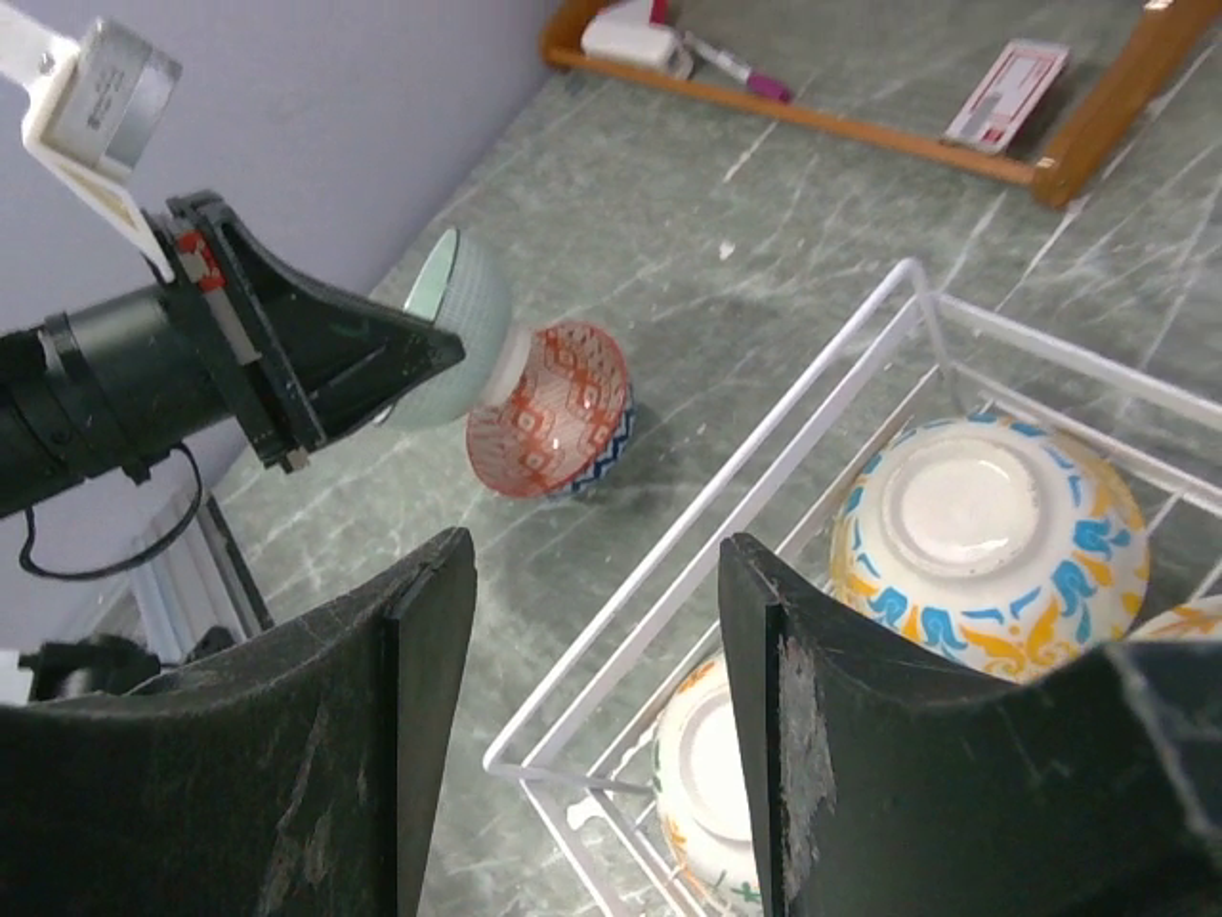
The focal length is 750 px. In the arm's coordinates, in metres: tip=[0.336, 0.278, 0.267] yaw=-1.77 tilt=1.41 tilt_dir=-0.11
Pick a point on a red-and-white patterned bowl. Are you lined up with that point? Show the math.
Red-and-white patterned bowl: pixel (545, 444)
Going straight down, the gripper lands at: (891, 724)
Offset right in the image ≈ -0.185 m
Offset up in the image ≈ 0.184 m
Image right, in the arm's axes = (cos(yaw), sin(yaw)) = (cos(-1.77), sin(-1.77)) = (-0.198, -0.980)
Image up, in the arm's axes = (-sin(yaw), cos(yaw)) = (0.980, -0.198)
Move = offset right · image right + offset up · image up = -0.185 · (-0.198, -0.980) + 0.184 · (0.980, -0.198) = (0.217, 0.145) m
Goal = tip + move = (0.336, 0.278) + (0.217, 0.145) = (0.553, 0.423) m
Length of the move = √(0.217² + 0.145²) = 0.261 m
Lined up (within 0.02 m)? 0.261 ≥ 0.02, so no
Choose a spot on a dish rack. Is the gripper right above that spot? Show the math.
Dish rack: pixel (617, 851)
Going straight down, the gripper lands at: (891, 724)
Offset right in the image ≈ -0.146 m
Offset up in the image ≈ -0.052 m
Image right, in the arm's axes = (cos(yaw), sin(yaw)) = (cos(-1.77), sin(-1.77)) = (-0.198, -0.980)
Image up, in the arm's axes = (-sin(yaw), cos(yaw)) = (0.980, -0.198)
Move = offset right · image right + offset up · image up = -0.146 · (-0.198, -0.980) + (-0.052) · (0.980, -0.198) = (-0.022, 0.153) m
Goal = tip + move = (0.336, 0.278) + (-0.022, 0.153) = (0.314, 0.431) m
Length of the move = √((-0.022)² + 0.153²) = 0.155 m
Lined up (within 0.02 m)? 0.155 ≥ 0.02, so no
